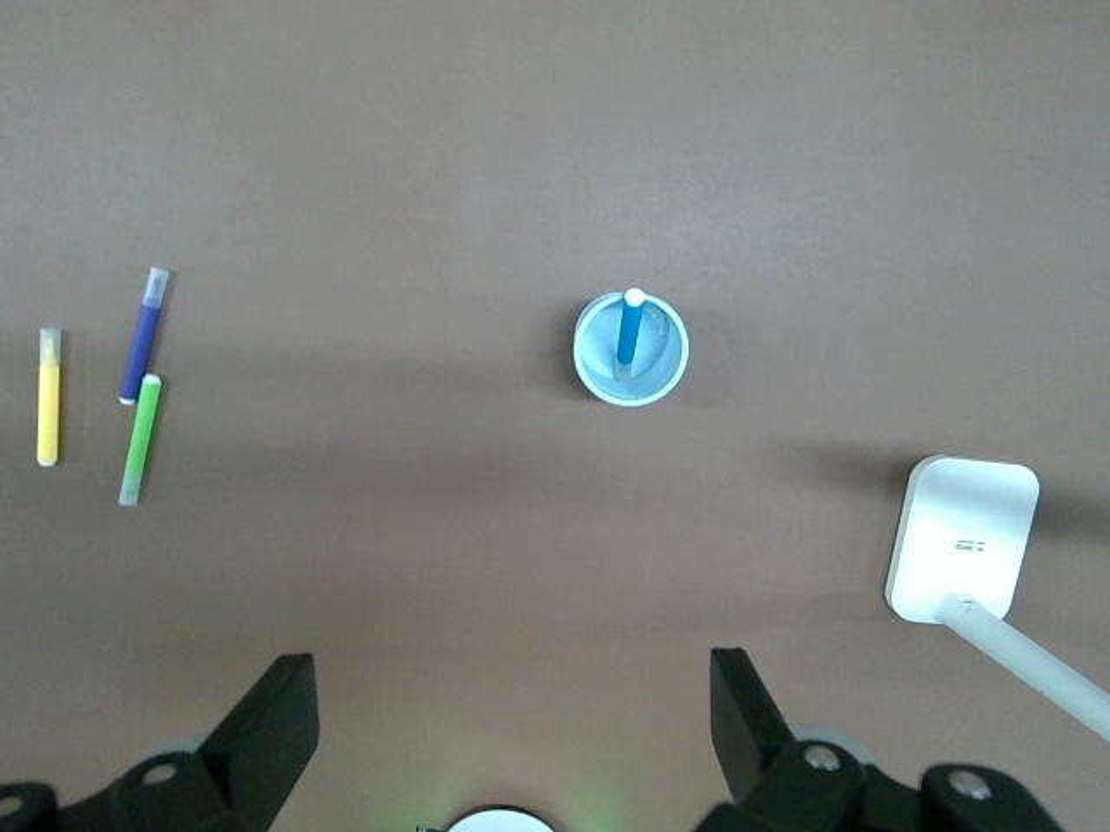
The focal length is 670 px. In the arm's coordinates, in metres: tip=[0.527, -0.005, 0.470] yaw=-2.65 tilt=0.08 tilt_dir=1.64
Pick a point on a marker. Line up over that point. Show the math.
Marker: at (626, 335)
Where the gripper would land: (558, 388)
Gap right in the picture ≈ 0.059 m
Gap up in the picture ≈ 0.053 m
Picture right, in the arm's axes = (cos(yaw), sin(yaw)) = (cos(-2.65), sin(-2.65)) = (-0.882, -0.472)
Picture up, in the arm's axes = (-sin(yaw), cos(yaw)) = (0.472, -0.882)
Move = gap right × picture right + gap up × picture up = 0.059 × (-0.882, -0.472) + 0.053 × (0.472, -0.882) = (-0.027, -0.075) m
Goal = tip + move = (0.527, -0.005) + (-0.027, -0.075) = (0.500, -0.080) m
Length of the move = √((-0.027)² + (-0.075)²) = 0.080 m
Already lined up (within 0.02 m)? 0.080 ≥ 0.02, so no
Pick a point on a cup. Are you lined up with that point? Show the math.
Cup: at (659, 368)
Where the gripper would land: (558, 388)
Gap right in the picture ≈ 0.090 m
Gap up in the picture ≈ 0.024 m
Picture right, in the arm's axes = (cos(yaw), sin(yaw)) = (cos(-2.65), sin(-2.65)) = (-0.882, -0.472)
Picture up, in the arm's axes = (-sin(yaw), cos(yaw)) = (0.472, -0.882)
Move = gap right × picture right + gap up × picture up = 0.090 × (-0.882, -0.472) + 0.024 × (0.472, -0.882) = (-0.068, -0.064) m
Goal = tip + move = (0.527, -0.005) + (-0.068, -0.064) = (0.459, -0.069) m
Length of the move = √((-0.068)² + (-0.064)²) = 0.093 m
Lined up (within 0.02 m)? 0.093 ≥ 0.02, so no
